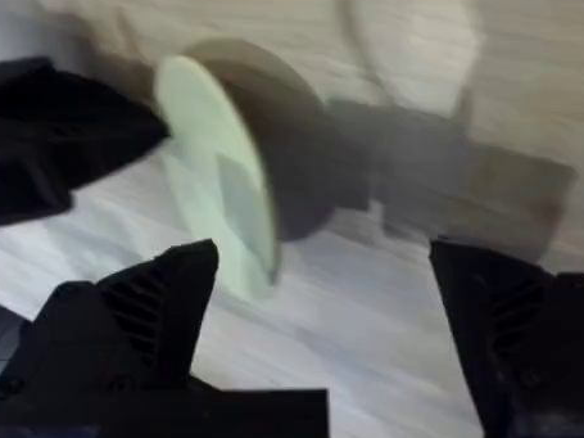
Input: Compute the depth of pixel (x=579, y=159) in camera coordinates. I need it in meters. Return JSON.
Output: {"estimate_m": 0.160}
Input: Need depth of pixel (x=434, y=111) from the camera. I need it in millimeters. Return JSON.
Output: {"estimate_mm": 176}
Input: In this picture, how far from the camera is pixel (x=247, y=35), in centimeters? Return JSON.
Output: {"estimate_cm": 19.6}
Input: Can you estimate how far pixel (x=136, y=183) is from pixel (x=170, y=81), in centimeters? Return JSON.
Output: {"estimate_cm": 10.6}
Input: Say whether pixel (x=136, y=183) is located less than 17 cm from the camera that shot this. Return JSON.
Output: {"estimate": false}
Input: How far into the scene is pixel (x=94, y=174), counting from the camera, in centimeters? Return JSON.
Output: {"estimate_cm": 22.2}
